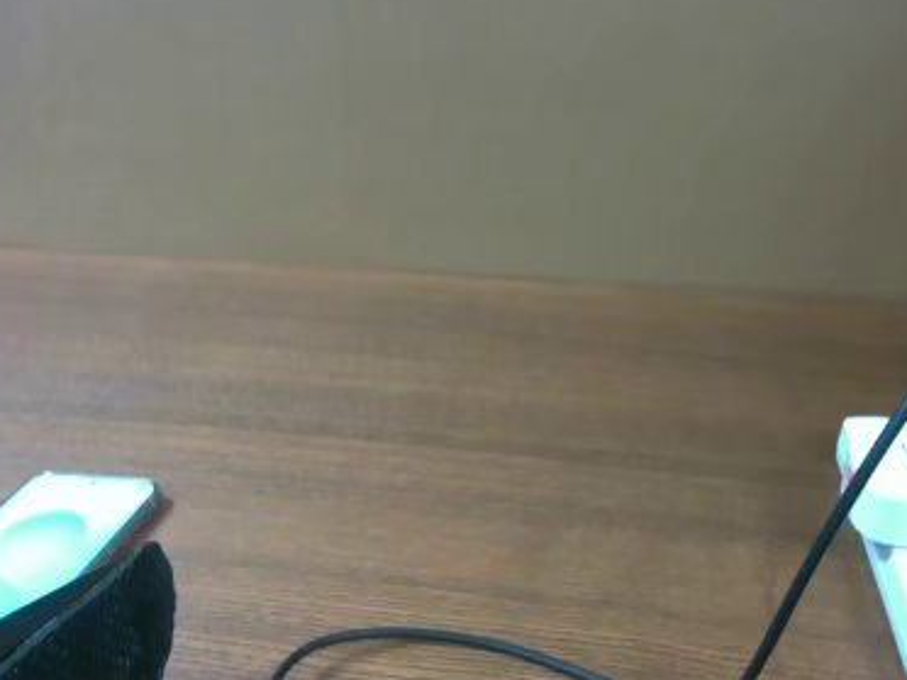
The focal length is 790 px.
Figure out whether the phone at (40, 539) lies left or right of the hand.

left

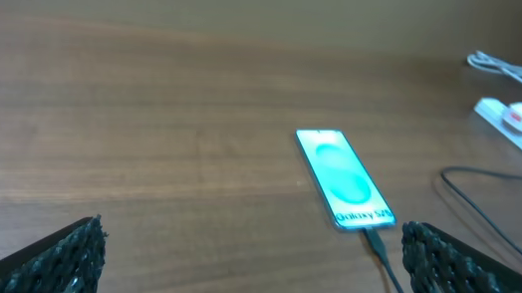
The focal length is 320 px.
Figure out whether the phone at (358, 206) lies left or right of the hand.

right

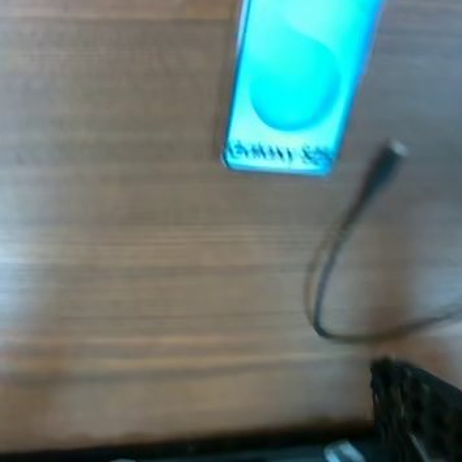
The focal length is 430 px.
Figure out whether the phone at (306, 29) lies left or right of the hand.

right

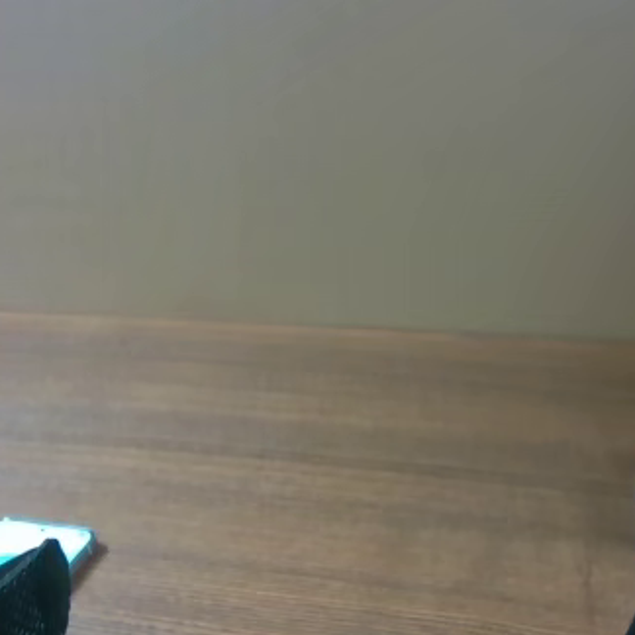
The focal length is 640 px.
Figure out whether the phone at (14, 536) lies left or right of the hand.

left

